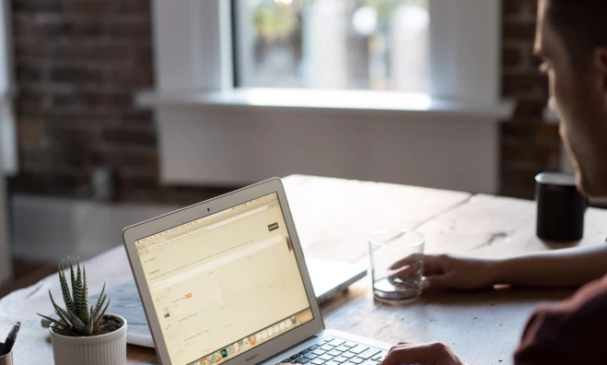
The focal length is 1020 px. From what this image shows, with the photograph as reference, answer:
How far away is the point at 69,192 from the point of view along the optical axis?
3.92m

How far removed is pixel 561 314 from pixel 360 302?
0.84 metres

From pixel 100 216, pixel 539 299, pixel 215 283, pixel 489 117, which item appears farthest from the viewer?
pixel 100 216

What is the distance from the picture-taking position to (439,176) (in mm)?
3384

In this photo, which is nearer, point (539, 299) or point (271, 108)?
point (539, 299)

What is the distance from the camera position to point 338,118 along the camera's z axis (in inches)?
136

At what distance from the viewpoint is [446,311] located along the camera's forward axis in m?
1.68

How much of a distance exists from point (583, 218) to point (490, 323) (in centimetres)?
50

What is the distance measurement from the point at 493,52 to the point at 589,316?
96.2 inches

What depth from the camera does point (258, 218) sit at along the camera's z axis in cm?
149

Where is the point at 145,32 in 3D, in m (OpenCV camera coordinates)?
(-0.57, -0.54, 3.69)

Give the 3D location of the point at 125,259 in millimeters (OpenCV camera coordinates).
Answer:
(-337, 146, 1926)

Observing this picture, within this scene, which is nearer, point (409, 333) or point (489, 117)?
point (409, 333)

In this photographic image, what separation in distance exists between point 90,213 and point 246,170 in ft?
2.25

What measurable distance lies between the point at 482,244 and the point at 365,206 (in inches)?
14.2

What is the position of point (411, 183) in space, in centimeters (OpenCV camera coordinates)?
(36, 0, 342)

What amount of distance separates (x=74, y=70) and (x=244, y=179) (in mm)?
790

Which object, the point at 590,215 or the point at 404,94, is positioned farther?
the point at 404,94

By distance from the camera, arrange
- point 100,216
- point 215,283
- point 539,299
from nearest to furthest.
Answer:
point 215,283 → point 539,299 → point 100,216

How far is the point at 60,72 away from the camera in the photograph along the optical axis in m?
3.84

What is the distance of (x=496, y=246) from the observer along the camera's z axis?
2.00 meters

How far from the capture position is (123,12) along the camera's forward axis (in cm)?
370

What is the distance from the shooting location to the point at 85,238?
3.93m
